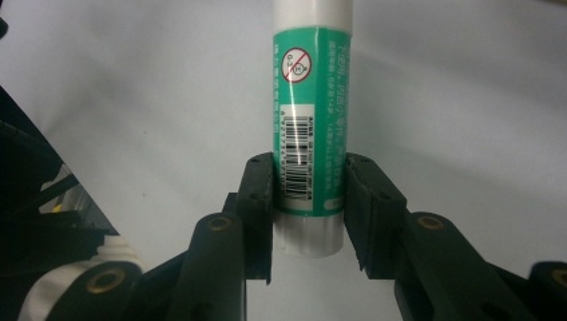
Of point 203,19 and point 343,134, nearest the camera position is point 343,134.
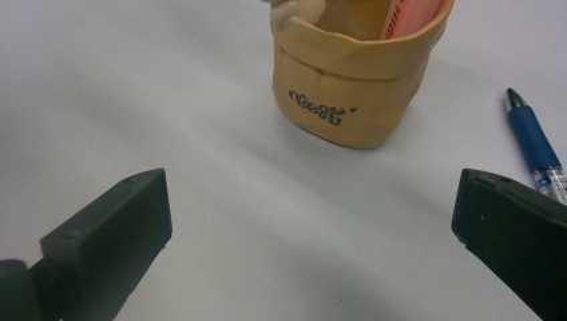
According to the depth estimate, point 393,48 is 10.7 cm from the camera.
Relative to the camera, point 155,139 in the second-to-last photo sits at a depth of 18.9 cm.
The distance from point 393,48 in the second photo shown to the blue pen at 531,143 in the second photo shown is 10.5 cm.
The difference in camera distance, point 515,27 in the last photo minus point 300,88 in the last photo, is 5.6 cm.
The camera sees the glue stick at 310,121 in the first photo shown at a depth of 8.4 cm.
